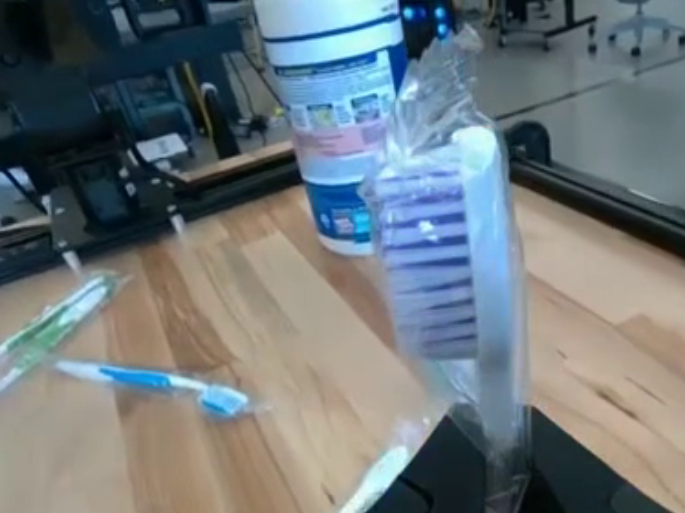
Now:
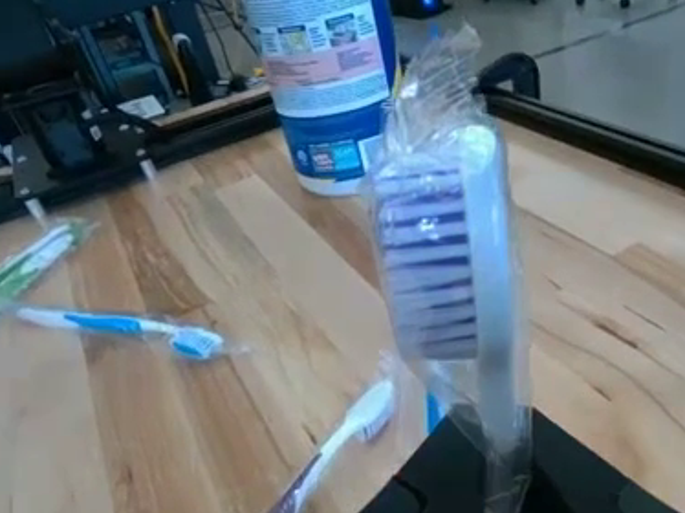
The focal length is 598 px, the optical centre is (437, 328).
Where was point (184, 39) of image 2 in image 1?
[211, 88]
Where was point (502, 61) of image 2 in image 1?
[516, 128]
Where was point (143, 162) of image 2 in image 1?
[174, 217]
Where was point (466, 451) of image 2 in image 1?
on the gripper
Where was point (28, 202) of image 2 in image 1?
[65, 254]
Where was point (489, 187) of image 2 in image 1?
moved
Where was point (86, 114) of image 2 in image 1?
[123, 172]
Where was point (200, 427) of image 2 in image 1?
[226, 485]
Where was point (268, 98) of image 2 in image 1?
[293, 157]
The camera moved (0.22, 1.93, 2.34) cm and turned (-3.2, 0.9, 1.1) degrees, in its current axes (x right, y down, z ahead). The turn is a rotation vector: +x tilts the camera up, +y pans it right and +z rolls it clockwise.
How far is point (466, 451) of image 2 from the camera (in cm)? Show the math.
Same point in image 1: it moves with the camera, so can't triangulate
Depth by eye: about 8.4 cm
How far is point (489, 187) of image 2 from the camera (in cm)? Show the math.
Same point in image 1: it moved, so can't triangulate
Depth by eye: about 7.6 cm
